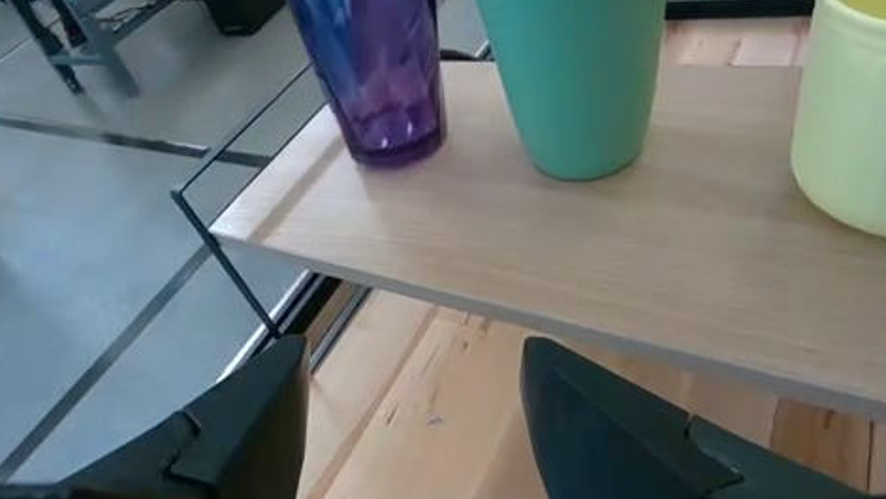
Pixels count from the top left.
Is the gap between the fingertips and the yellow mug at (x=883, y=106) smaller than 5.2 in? No
